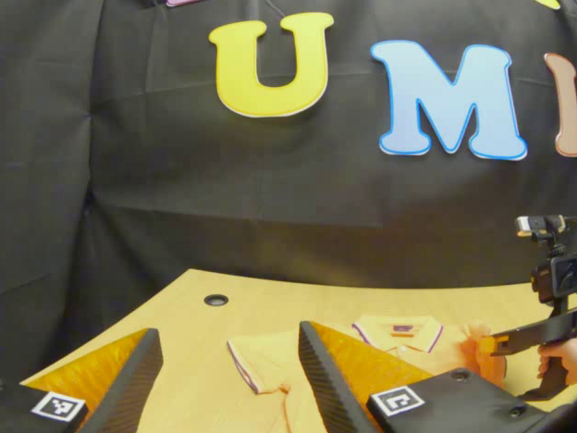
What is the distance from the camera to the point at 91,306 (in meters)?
0.91

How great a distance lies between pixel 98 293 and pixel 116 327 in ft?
2.02

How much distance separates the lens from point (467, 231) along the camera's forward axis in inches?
26.51

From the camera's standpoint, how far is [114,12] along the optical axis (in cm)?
79.9

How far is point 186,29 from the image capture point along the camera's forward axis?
0.76 metres

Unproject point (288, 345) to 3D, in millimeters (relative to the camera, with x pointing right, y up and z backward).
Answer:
(11, -274, -509)

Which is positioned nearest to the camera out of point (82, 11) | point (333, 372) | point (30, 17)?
point (333, 372)

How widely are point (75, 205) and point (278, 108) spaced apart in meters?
0.78

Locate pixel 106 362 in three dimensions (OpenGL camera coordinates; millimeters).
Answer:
(-74, -75, -97)

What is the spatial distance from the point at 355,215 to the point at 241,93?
18.97 inches

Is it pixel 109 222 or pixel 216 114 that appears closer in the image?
pixel 216 114

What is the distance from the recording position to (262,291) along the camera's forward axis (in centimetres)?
72.2

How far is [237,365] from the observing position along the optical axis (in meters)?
0.44

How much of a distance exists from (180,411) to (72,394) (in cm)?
35.0

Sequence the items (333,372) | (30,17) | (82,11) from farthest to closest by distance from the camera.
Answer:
(82,11), (30,17), (333,372)

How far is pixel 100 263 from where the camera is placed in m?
0.94

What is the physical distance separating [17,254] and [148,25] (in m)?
1.02

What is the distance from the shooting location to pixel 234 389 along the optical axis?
37.8 centimetres

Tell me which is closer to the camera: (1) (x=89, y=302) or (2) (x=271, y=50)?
(2) (x=271, y=50)

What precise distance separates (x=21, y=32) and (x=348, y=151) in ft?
3.73

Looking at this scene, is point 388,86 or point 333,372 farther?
point 388,86

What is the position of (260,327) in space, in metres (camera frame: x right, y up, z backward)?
(-0.049, -0.259, -0.571)

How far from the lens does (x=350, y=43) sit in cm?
66.3
